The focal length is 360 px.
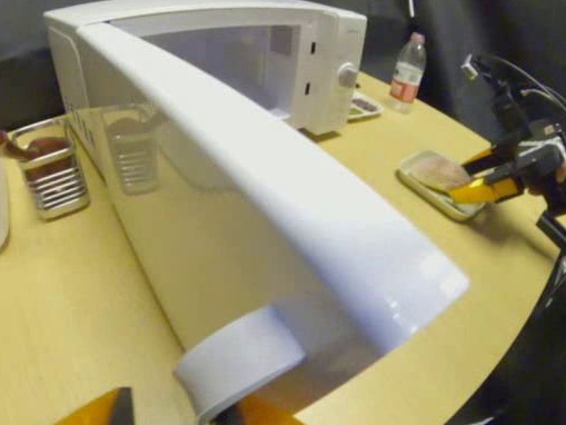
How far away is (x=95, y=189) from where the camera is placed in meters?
0.44

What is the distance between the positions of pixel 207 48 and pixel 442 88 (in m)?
0.93

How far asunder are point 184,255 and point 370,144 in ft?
1.81

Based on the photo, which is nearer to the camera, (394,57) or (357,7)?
(357,7)

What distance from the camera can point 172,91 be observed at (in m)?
0.14

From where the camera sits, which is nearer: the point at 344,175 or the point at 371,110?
the point at 344,175

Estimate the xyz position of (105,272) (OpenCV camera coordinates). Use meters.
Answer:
(-0.193, 0.075, 0.349)

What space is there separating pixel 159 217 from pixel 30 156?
24.0 centimetres

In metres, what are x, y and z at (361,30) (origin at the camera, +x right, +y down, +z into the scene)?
(0.152, -0.326, 0.499)

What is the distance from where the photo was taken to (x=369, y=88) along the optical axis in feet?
2.94

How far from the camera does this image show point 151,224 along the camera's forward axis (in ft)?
0.76

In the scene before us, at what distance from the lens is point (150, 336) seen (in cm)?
30.4

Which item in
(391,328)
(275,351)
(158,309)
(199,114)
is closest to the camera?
(391,328)

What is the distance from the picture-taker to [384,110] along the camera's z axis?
799mm

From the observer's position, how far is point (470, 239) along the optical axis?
507 mm

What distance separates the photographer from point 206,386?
9.6cm

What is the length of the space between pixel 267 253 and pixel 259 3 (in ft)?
1.37

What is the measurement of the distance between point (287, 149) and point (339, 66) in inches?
18.85

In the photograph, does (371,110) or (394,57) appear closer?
(371,110)

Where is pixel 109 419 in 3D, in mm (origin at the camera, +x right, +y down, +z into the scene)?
(-53, 81, 91)

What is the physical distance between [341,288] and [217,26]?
38.3 centimetres

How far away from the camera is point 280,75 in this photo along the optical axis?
1.746ft

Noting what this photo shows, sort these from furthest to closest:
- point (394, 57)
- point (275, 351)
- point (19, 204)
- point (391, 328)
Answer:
point (394, 57)
point (19, 204)
point (275, 351)
point (391, 328)
